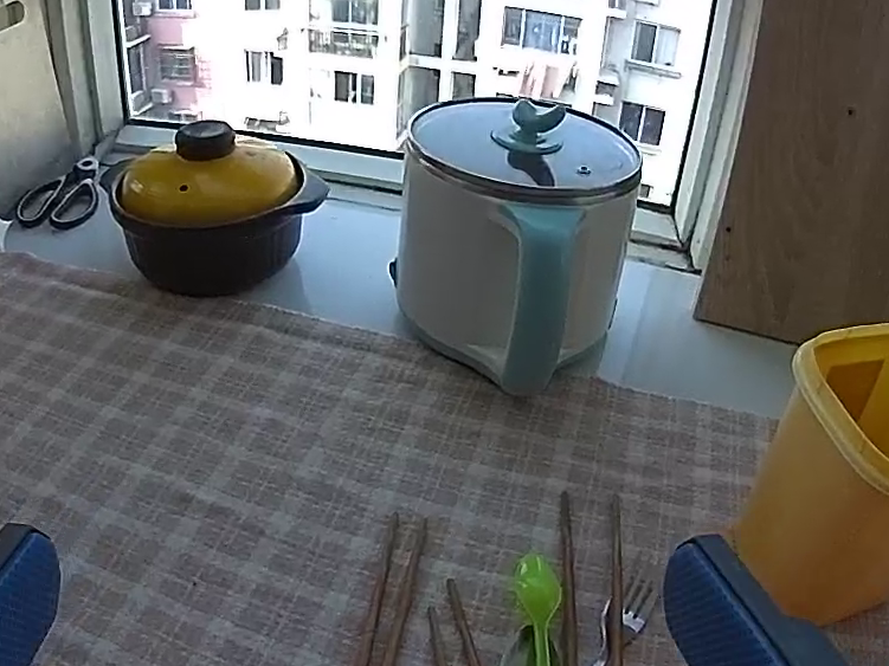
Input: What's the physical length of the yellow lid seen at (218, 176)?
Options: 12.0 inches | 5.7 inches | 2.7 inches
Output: 5.7 inches
